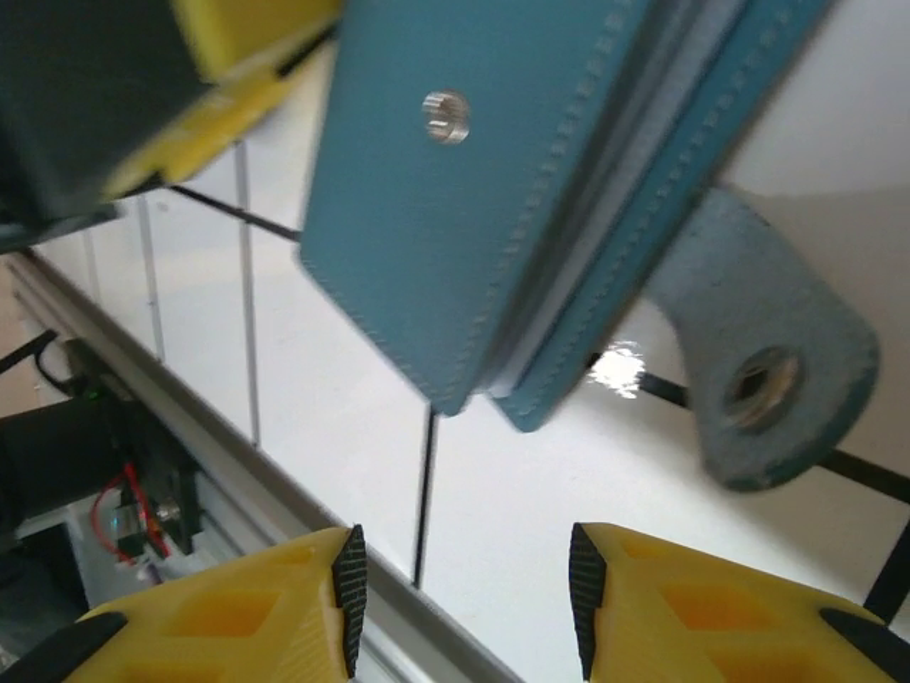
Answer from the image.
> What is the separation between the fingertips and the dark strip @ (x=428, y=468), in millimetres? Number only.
68
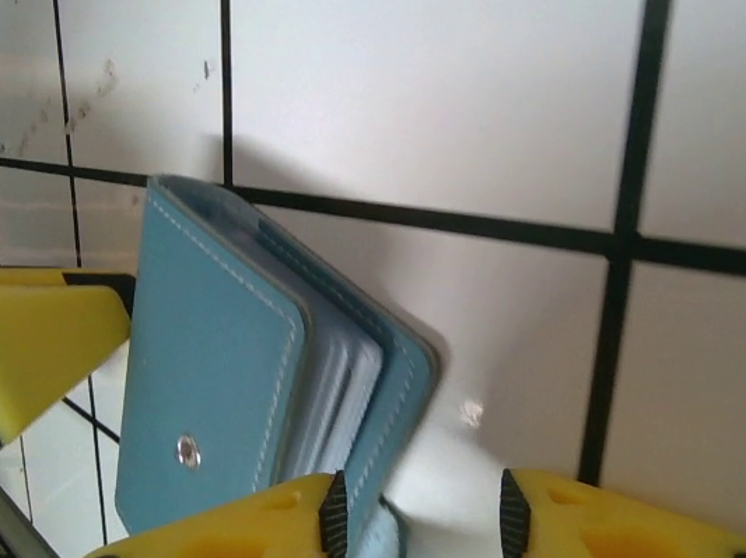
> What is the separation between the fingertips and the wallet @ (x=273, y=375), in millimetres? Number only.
35
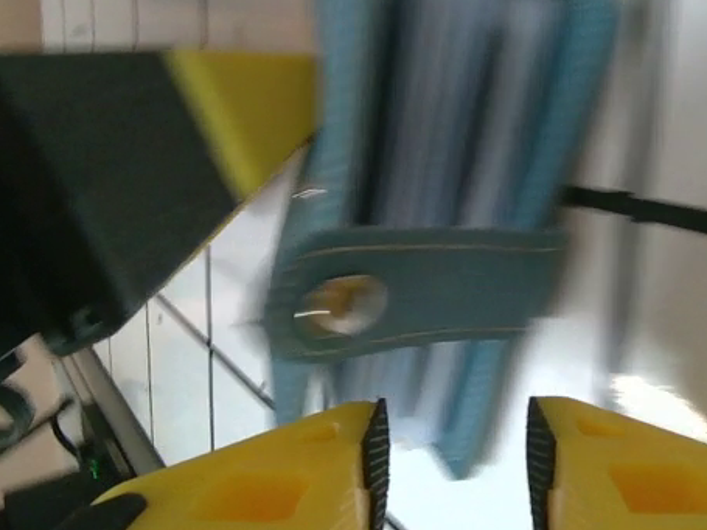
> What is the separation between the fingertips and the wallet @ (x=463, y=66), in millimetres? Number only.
59
